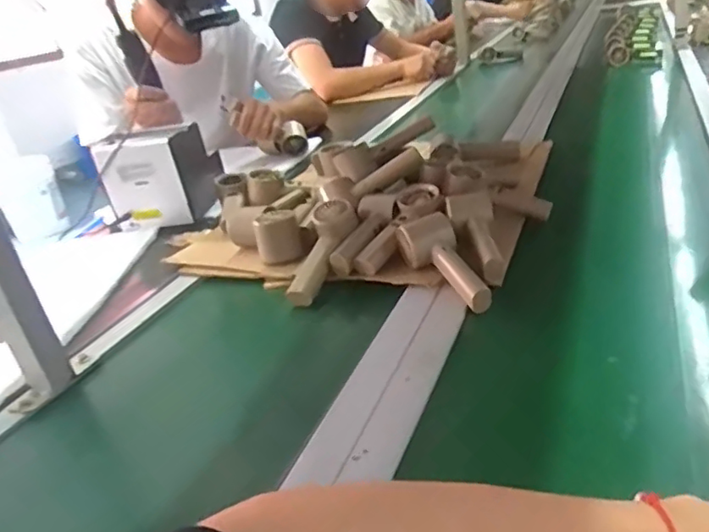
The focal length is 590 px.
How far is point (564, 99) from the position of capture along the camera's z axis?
53.35 inches

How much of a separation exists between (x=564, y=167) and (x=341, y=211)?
0.43 metres

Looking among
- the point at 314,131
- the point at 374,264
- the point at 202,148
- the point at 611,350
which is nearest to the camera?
the point at 611,350

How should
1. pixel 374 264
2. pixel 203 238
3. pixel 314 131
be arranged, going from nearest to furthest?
pixel 374 264, pixel 203 238, pixel 314 131

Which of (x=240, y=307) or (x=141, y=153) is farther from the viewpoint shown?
(x=141, y=153)

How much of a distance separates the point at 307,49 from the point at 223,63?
418mm

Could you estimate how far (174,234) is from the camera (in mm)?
945

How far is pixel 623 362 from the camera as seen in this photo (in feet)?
1.73

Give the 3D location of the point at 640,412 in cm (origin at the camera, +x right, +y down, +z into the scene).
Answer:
(23.9, 12.2, 46.4)

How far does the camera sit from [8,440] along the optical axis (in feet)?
1.95

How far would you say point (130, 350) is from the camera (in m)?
0.71

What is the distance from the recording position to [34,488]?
0.56 m

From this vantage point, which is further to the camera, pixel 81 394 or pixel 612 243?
pixel 612 243

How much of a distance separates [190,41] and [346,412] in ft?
3.19

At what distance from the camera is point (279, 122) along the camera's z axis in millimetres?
1191

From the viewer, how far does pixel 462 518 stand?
280mm

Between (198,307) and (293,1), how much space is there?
53.30 inches

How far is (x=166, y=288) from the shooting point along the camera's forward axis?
2.633ft

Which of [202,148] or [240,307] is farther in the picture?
[202,148]

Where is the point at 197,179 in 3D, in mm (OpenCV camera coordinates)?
(-270, -155, 1101)

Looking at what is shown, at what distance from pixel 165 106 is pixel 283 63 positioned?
42.0cm

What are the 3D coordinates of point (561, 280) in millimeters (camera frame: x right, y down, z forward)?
(244, 17, 669)

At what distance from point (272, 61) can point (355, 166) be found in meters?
0.62
